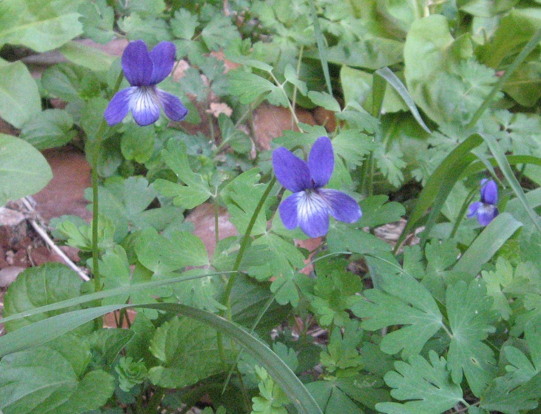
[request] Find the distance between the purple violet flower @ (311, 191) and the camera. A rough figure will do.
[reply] 18 centimeters or so.
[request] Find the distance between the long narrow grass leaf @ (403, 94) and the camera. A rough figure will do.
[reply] 22 centimeters or so.
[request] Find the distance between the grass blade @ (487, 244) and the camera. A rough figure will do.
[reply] 22 centimeters or so.
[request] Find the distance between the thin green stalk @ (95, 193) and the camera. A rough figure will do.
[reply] 19 centimeters or so.
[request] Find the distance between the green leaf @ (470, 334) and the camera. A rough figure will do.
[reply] 19 centimeters or so.
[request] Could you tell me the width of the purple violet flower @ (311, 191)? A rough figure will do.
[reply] 2 centimeters
